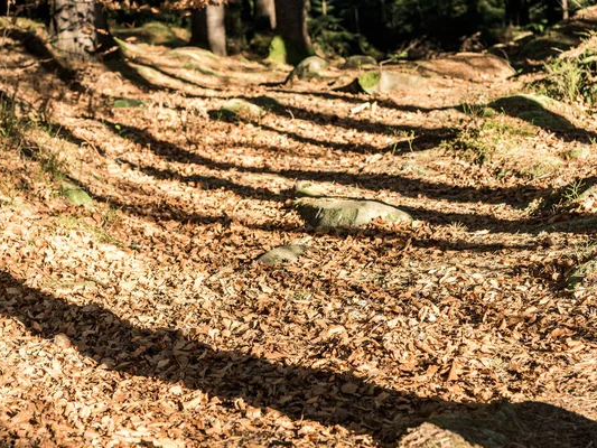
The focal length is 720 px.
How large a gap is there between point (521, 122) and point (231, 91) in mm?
6731

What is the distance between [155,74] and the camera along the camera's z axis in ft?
51.7

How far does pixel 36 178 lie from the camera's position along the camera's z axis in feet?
31.1

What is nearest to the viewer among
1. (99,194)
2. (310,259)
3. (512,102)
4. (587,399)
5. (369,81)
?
(587,399)

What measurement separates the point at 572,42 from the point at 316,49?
840 centimetres

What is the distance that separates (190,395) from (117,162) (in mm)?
6474

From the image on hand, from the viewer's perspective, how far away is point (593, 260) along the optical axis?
6732 mm

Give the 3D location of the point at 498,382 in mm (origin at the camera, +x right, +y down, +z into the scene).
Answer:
(1495, 1182, 5407)

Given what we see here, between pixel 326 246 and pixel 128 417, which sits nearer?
pixel 128 417

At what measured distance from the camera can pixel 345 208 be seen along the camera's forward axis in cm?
902

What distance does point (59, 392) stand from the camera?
575 centimetres

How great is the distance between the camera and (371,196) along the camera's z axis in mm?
10085

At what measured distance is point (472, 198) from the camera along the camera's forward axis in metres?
9.66

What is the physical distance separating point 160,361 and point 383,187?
5109 mm

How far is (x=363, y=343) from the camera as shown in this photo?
6235 mm

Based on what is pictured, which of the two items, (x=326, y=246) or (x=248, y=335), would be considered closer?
(x=248, y=335)

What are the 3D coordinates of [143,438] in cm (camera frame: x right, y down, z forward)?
(-109, 152, 510)

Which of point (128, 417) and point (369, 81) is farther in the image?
point (369, 81)

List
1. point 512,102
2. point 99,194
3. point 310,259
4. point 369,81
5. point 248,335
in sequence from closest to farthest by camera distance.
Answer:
point 248,335
point 310,259
point 99,194
point 512,102
point 369,81

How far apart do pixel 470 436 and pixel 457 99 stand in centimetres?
1056

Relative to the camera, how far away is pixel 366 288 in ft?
23.8

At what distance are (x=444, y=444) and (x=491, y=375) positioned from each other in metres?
1.25

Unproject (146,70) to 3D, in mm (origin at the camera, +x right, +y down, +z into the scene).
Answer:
(-3338, -3375, 15785)
